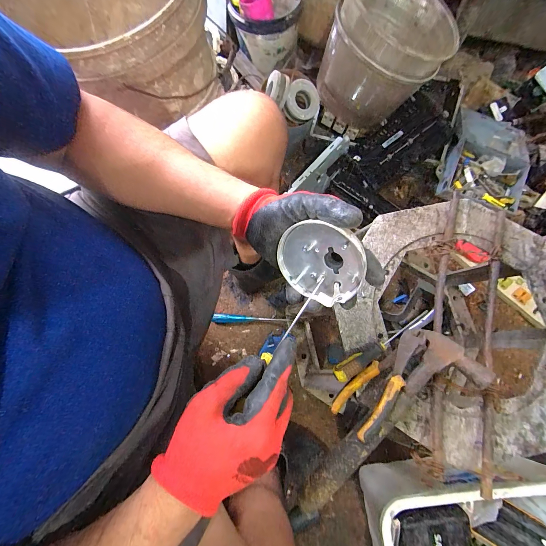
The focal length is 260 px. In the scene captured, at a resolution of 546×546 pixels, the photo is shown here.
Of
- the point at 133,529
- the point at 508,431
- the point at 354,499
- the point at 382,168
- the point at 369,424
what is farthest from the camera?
the point at 382,168

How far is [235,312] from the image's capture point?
31.04 inches

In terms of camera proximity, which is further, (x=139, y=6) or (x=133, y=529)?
(x=139, y=6)

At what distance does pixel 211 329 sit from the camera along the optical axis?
2.587 ft

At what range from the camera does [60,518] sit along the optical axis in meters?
0.25

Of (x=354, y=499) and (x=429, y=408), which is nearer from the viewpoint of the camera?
(x=429, y=408)

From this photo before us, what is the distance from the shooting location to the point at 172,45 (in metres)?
0.38

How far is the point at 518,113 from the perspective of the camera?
896 millimetres

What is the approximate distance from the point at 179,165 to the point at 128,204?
0.09 metres

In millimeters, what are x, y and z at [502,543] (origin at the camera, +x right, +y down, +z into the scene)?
(383, 450, 438)

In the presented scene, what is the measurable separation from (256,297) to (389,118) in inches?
25.89

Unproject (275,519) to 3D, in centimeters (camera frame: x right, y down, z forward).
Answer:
(0.4, 35.2, 37.5)

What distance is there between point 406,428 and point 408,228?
0.31 m

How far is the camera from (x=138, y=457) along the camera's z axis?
28.3 centimetres

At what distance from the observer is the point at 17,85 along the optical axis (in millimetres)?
222

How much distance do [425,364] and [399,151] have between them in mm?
625

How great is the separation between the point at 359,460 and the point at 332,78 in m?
0.84

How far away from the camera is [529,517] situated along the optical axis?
446 millimetres

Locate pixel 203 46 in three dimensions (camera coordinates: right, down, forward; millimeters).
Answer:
(-121, -395, 459)

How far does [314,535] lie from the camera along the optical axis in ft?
2.04

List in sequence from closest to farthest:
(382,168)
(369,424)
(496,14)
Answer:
(369,424) → (382,168) → (496,14)

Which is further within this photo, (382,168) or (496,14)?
(496,14)

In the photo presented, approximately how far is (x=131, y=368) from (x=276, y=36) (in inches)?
37.83
